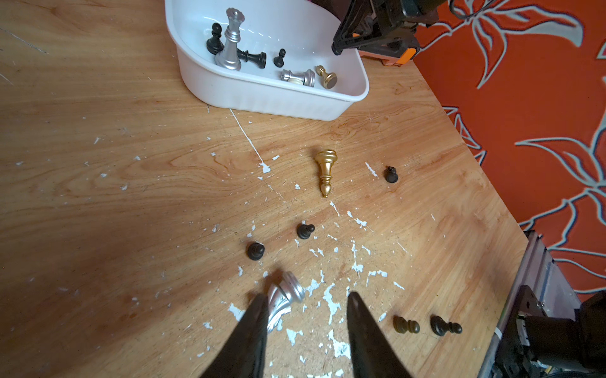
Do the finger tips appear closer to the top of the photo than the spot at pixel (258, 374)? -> Yes.
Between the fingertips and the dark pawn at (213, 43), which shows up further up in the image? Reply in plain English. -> The dark pawn at (213, 43) is further up in the image.
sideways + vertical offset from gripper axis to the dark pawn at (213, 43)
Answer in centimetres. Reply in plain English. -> You'd move 11.8 centimeters to the left and 11.4 centimeters up.
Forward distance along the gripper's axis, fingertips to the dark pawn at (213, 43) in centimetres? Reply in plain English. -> The dark pawn at (213, 43) is 25.1 centimeters ahead.
